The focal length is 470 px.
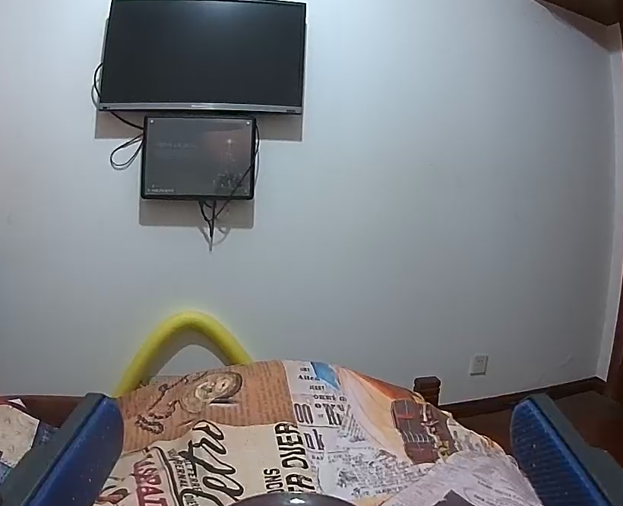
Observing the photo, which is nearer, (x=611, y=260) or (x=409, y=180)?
(x=409, y=180)

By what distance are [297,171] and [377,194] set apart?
0.323 metres

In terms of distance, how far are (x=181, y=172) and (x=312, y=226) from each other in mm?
520

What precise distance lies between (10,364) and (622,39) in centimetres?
325.4

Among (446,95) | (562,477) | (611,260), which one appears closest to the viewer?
(562,477)

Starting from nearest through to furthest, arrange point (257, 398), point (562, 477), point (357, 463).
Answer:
point (562, 477), point (357, 463), point (257, 398)

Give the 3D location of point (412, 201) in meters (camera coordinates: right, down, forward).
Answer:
(0.402, -0.205, 1.821)

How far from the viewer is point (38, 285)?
1.516m

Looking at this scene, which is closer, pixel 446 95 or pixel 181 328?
pixel 181 328

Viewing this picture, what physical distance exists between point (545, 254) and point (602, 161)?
2.055 ft

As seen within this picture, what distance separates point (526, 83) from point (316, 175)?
110.5 centimetres

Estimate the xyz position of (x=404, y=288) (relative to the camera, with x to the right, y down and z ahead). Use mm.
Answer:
(375, 141, 1855)

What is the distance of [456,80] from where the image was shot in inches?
71.22

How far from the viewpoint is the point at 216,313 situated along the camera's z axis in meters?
1.690

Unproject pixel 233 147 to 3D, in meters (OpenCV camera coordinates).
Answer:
(-0.267, -0.362, 1.564)

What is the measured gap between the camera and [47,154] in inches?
58.33

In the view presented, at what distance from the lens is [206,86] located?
59.96 inches

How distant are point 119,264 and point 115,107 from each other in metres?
0.559

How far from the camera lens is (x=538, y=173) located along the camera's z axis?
6.404 feet

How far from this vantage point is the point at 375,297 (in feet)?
6.000

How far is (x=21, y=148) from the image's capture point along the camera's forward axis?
1453mm

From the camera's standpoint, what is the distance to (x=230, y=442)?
2.259 feet
